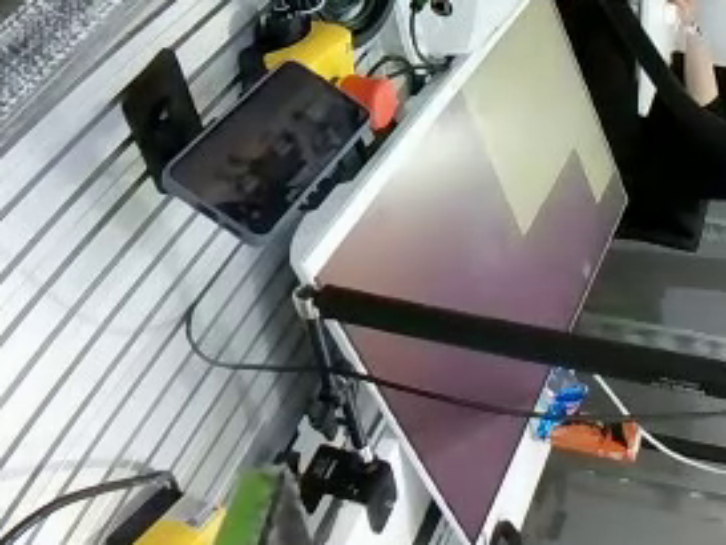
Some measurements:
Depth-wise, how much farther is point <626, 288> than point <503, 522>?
238.9 cm.
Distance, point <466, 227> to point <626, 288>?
279.6 cm.
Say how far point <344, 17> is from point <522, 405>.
48.0 cm.
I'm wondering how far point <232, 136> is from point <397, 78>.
36.5 cm.
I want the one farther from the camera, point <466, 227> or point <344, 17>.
Point <466, 227>.
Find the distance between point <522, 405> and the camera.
103.9 cm.
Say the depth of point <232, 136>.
57.5 cm.
